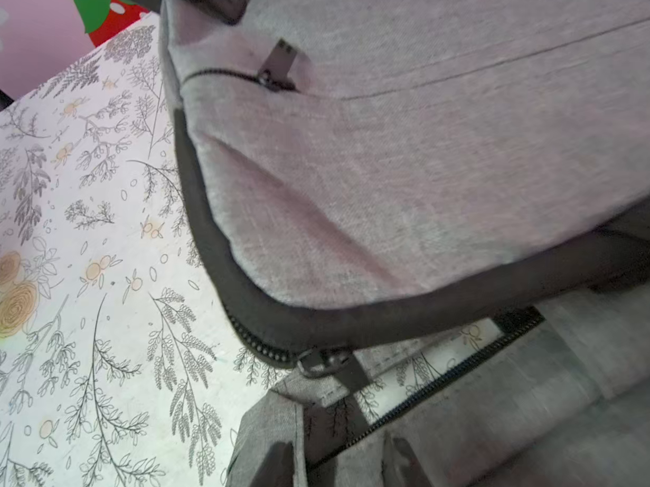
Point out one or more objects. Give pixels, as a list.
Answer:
- zip slider (322, 362)

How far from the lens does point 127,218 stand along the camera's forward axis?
263 mm

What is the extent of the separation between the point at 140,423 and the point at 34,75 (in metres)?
0.45

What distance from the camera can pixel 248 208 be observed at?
87 mm

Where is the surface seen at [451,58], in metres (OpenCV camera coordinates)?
(0.049, -0.067, 0.140)

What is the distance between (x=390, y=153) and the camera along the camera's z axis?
113 millimetres

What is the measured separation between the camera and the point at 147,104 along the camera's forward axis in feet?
1.05

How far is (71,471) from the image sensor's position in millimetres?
189

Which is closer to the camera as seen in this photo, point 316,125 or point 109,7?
point 316,125

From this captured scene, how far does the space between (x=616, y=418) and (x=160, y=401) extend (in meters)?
0.20

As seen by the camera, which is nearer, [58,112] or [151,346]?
[151,346]

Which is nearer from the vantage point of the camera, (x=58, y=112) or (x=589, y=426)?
(x=589, y=426)

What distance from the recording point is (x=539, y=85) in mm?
133

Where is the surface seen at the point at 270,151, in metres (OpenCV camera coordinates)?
(-0.015, -0.024, 0.103)

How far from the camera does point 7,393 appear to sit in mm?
225

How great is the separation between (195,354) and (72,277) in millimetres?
123

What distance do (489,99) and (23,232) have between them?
343 millimetres

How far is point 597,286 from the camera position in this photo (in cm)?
11.8
